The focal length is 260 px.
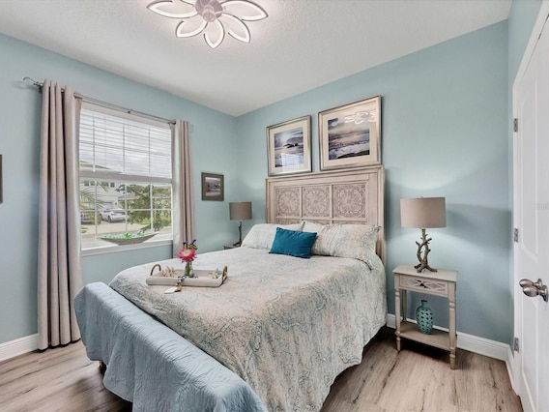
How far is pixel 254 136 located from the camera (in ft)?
13.4

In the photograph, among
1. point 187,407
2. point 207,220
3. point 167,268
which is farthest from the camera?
point 207,220

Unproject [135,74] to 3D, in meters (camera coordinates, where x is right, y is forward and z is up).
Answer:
(-1.58, 2.87, 1.48)

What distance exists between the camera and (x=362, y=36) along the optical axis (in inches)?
92.4

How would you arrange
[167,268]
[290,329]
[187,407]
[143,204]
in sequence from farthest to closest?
[143,204] → [167,268] → [290,329] → [187,407]

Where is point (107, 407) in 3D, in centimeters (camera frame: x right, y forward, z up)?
(-107, 160, -129)

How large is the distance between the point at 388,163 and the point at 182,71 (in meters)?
2.44

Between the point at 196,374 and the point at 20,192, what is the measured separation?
7.97 feet

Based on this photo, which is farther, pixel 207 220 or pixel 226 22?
pixel 207 220

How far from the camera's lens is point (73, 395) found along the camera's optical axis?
1.70 meters

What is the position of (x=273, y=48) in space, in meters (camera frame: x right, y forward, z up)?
(-0.02, 2.48, 1.49)

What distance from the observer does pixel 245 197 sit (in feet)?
13.9

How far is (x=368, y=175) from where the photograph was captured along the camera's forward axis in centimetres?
285

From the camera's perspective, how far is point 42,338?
7.26ft

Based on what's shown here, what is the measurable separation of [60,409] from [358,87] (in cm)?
376

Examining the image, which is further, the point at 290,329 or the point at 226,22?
the point at 226,22

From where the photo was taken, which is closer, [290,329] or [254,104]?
[290,329]

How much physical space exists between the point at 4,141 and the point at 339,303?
3067 millimetres

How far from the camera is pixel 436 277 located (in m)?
2.17

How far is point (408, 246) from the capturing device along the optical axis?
2.67 metres

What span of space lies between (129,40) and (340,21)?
184cm

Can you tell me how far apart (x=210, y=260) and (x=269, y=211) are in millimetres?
1470

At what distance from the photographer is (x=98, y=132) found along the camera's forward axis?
2763mm
